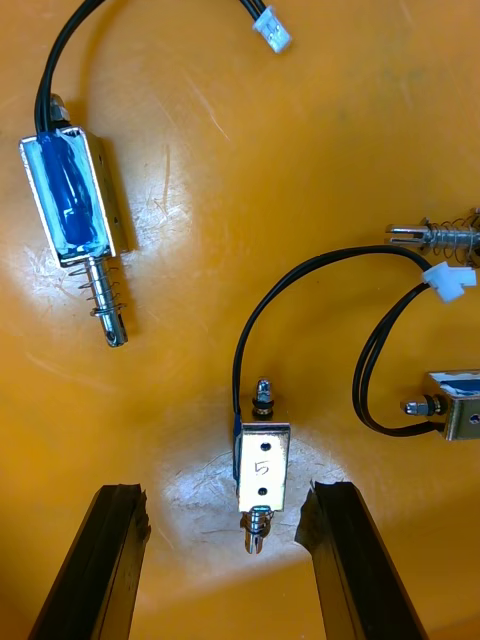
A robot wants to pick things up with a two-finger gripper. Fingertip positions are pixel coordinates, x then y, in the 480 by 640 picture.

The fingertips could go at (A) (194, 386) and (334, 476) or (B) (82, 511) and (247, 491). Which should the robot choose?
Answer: A

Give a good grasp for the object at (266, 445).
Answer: [[199, 465], [318, 465]]

